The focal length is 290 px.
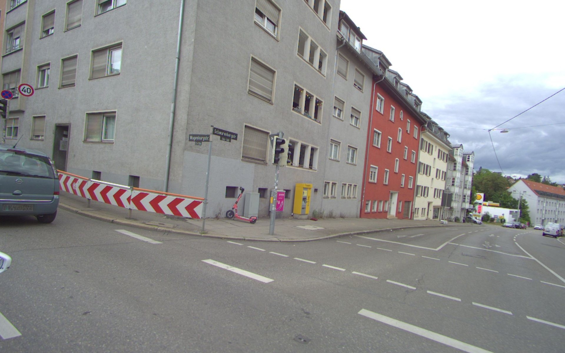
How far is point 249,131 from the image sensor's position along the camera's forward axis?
39.9 ft

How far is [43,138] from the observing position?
15.4 meters

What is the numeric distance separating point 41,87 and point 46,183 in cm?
1456

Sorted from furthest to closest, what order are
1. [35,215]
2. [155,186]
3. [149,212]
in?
[155,186] > [149,212] > [35,215]

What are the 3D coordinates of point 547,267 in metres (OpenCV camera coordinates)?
(9.80, 2.98, 10.80)

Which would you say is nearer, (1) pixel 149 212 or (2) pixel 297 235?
(1) pixel 149 212

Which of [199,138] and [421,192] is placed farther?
[421,192]

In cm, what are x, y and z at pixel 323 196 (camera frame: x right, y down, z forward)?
(251, 71, 1848)

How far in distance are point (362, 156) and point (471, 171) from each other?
49.0 metres

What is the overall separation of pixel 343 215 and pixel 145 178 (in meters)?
14.1

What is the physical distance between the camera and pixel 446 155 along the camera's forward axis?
4908 centimetres

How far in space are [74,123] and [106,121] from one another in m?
2.34

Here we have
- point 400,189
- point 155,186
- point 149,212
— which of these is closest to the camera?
point 149,212

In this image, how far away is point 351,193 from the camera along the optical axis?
2197cm

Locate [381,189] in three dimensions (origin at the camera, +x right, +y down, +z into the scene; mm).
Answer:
(9153, 416, 27137)

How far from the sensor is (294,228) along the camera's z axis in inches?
471

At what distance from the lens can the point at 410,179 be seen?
116 ft

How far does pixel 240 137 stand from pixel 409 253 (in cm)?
738

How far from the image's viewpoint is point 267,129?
13.0 meters

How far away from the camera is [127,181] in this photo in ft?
36.4

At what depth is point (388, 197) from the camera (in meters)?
29.0

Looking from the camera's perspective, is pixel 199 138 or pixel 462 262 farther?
pixel 462 262

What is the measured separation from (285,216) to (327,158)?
562 cm
